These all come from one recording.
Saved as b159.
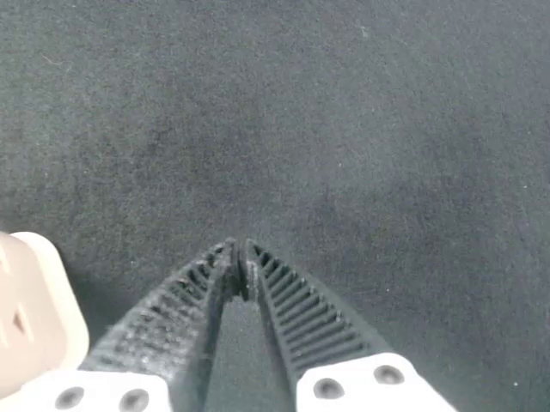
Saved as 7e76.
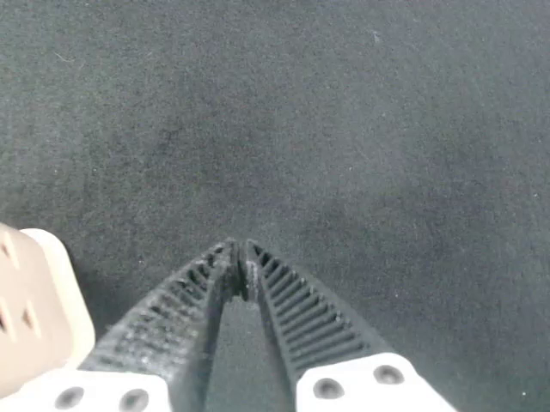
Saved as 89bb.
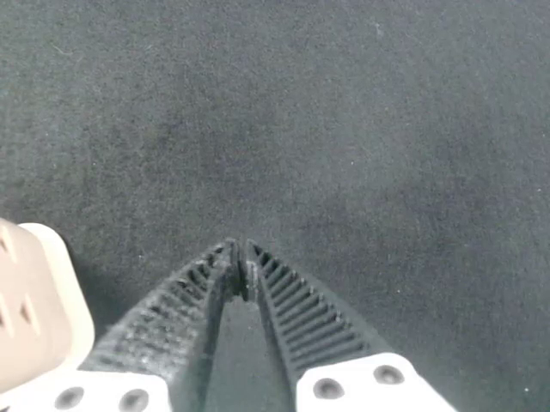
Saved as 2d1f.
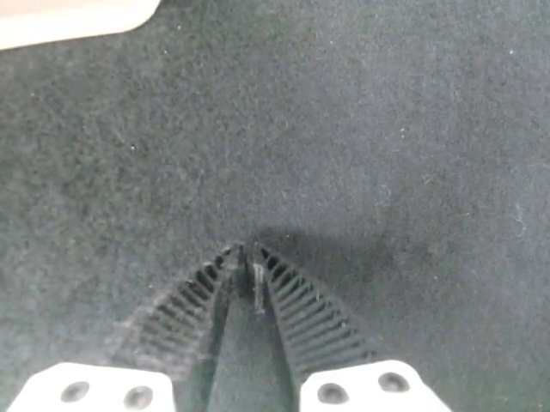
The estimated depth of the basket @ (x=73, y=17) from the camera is 12.4 centimetres.
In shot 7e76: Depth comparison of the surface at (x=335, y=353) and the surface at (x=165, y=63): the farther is the surface at (x=165, y=63).
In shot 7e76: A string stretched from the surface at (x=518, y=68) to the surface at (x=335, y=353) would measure 22.4 centimetres.
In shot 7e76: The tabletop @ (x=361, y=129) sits 21.6 centimetres from the camera.
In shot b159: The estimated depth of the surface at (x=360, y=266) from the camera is 20.0 centimetres.
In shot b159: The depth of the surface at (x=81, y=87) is 21.1 centimetres.
